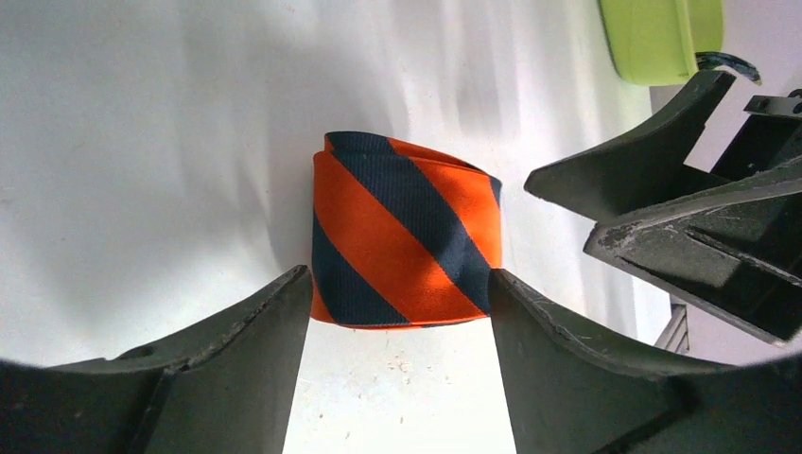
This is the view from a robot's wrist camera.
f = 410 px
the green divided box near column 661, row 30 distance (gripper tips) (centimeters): 43.0
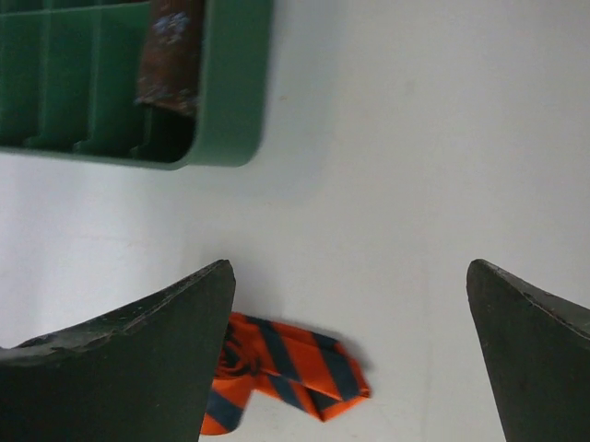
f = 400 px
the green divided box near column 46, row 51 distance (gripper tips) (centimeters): 34.0
